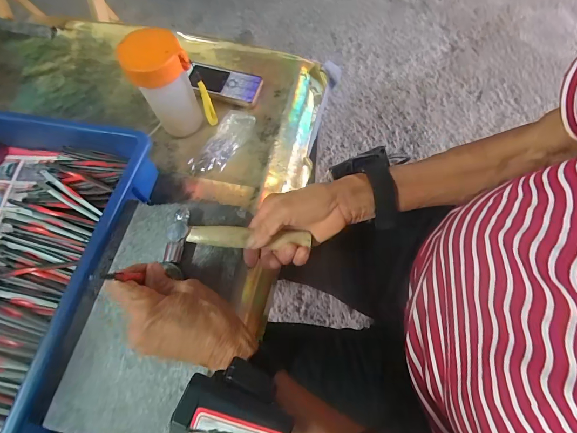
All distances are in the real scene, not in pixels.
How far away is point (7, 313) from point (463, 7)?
68.86 inches

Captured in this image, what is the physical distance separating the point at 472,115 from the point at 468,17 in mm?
511

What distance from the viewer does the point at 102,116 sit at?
496 millimetres

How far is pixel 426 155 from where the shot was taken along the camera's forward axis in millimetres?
1088

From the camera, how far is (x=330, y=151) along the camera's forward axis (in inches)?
44.46

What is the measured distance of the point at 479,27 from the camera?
1.330 metres

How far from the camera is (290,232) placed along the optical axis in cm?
33.9

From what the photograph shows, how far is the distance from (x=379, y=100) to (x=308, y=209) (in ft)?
3.450

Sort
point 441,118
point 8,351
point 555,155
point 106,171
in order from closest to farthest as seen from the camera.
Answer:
1. point 555,155
2. point 8,351
3. point 106,171
4. point 441,118

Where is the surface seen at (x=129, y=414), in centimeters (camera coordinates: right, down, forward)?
(-14.1, 17.5, 28.6)

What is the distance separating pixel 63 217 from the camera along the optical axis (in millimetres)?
375

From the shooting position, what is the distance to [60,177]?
0.392 m

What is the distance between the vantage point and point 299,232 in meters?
0.338

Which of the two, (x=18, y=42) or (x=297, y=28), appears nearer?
(x=18, y=42)

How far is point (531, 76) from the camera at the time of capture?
47.21 inches

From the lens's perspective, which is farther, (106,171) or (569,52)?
(569,52)

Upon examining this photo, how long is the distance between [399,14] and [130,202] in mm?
1482

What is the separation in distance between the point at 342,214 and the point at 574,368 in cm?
19.6

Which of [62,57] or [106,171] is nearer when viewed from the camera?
[106,171]

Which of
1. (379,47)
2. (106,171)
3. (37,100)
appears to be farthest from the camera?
(379,47)

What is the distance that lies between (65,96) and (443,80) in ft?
3.993

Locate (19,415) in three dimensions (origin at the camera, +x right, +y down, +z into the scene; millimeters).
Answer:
(-229, 169, 275)

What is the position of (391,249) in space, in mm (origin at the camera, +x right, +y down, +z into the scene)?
(158, 51, 495)
